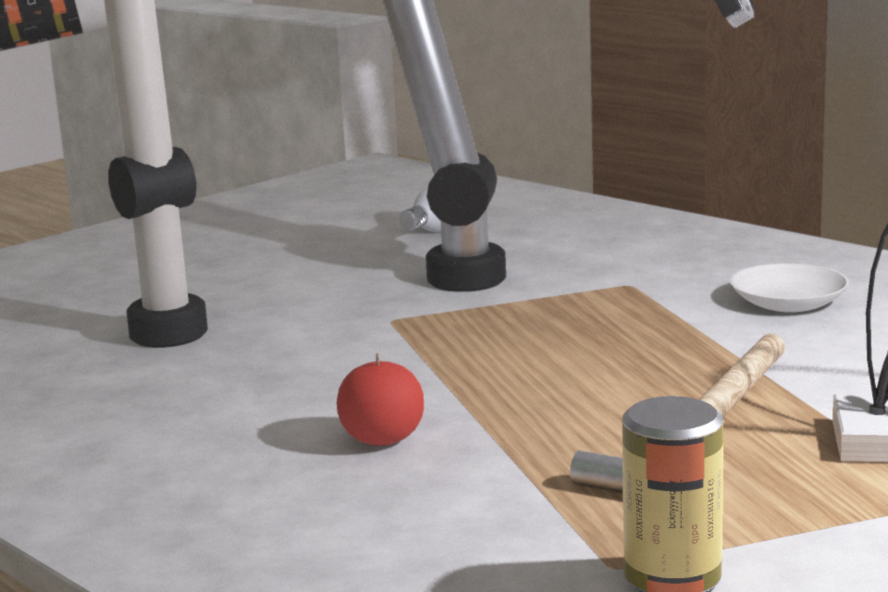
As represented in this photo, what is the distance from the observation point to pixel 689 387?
1375mm

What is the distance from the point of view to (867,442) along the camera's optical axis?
3.939 ft

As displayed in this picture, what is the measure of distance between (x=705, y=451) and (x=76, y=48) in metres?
2.15

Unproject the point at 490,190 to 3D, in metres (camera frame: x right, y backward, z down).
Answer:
(0.050, -1.647, -0.114)

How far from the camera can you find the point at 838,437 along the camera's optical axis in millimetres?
1229

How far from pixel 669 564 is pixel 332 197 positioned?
1159 mm

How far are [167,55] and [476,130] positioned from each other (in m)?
2.99

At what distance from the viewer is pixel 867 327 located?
48.57 inches

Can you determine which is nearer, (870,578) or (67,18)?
(870,578)

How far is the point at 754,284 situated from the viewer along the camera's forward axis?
1.61m

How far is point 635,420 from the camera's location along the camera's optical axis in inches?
39.43

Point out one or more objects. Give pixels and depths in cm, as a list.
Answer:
- can (672, 495): 99.3 cm
- bowl (789, 286): 161.3 cm

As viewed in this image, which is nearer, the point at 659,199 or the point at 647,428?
the point at 647,428

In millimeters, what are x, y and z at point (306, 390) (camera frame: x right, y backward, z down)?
(-126, -1412, 87)

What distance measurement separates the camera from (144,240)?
1.52 m

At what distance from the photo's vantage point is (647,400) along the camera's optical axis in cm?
103.2

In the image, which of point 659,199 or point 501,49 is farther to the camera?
point 501,49

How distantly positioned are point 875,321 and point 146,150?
735 mm
